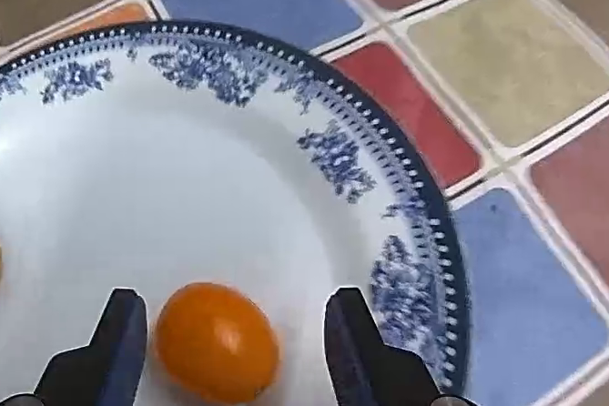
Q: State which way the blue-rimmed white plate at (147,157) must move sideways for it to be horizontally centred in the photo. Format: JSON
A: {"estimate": "right"}
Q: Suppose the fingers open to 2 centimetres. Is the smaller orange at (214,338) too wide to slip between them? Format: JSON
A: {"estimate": true}
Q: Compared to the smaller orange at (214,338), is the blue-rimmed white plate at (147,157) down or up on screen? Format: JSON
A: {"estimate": "up"}
